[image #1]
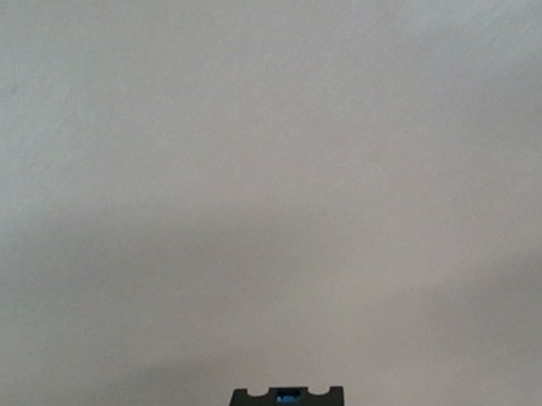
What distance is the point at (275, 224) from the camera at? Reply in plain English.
As far as I can tell, the point at (275, 224) is 9.4 inches from the camera.
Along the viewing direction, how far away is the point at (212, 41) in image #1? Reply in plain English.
The point at (212, 41) in image #1 lies at roughly 9.0 inches from the camera.
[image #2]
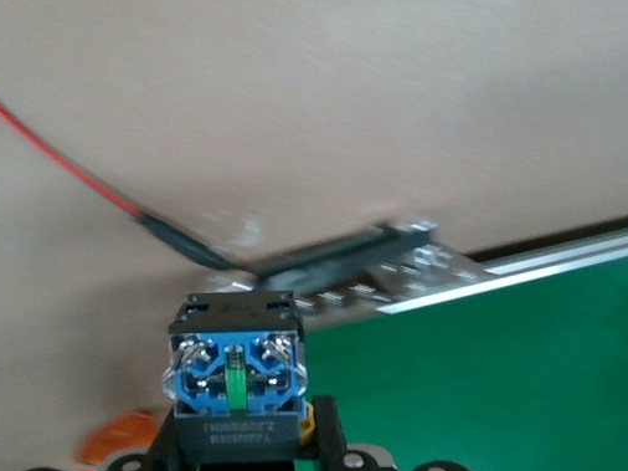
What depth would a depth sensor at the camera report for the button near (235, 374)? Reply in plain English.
In this image, the depth of the button near (235, 374) is roughly 4.8 inches.
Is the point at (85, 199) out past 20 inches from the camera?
nope
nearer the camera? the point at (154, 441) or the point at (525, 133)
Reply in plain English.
Between the point at (525, 133) and the point at (154, 441), the nearer to the camera turns out to be the point at (154, 441).
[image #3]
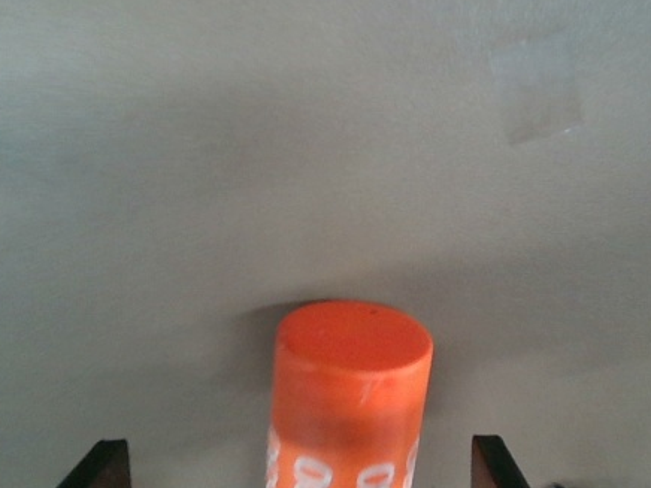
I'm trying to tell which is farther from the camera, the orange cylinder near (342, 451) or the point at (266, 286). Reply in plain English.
Comparing the point at (266, 286) and the orange cylinder near (342, 451), the more distant object is the point at (266, 286).
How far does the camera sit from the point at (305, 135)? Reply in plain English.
The distance from the camera to the point at (305, 135) is 6.8 inches.
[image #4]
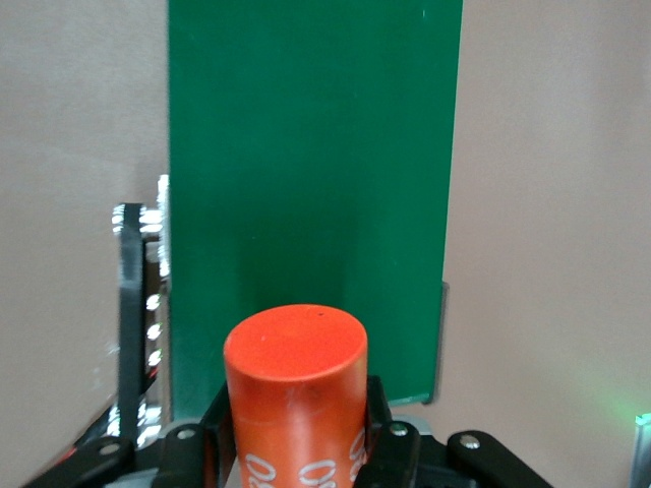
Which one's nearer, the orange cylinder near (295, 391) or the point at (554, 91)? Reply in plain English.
Measured from the camera, the closer of the orange cylinder near (295, 391) and the point at (554, 91) is the orange cylinder near (295, 391).
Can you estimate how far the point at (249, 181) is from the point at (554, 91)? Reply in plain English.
The Euclidean distance from the point at (554, 91) to the point at (249, 181) measures 11.3 inches.
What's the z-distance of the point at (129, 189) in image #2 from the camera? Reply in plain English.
The depth at the point at (129, 189) in image #2 is 10.2 inches.
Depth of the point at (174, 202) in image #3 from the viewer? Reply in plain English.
The depth at the point at (174, 202) in image #3 is 7.0 inches.
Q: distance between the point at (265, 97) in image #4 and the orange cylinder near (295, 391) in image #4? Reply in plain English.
The orange cylinder near (295, 391) in image #4 lies at a distance from the point at (265, 97) in image #4 of about 5.5 inches.
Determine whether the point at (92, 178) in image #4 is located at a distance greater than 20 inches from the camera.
nope
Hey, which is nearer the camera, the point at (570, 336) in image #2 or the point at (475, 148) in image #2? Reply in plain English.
Of the point at (570, 336) in image #2 and the point at (475, 148) in image #2, the shallower in depth is the point at (570, 336) in image #2.
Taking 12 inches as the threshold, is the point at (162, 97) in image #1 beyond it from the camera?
nope
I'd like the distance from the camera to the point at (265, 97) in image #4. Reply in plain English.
From where the picture was taken, the point at (265, 97) in image #4 is about 7.5 inches away.
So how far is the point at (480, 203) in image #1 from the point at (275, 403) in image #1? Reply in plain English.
distance from the point at (480, 203) in image #1 to the point at (275, 403) in image #1 is roughly 5.5 inches
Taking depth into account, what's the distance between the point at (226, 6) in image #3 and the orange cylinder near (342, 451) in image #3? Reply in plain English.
The distance from the point at (226, 6) in image #3 to the orange cylinder near (342, 451) in image #3 is 5.1 inches.
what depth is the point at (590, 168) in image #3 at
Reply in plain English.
The camera sees the point at (590, 168) in image #3 at a depth of 7.0 inches.
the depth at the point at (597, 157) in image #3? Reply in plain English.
Relative to the camera, the point at (597, 157) in image #3 sits at a depth of 6.9 inches.
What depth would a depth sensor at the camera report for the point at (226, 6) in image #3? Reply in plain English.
Looking through the camera, the point at (226, 6) in image #3 is about 6.3 inches away.
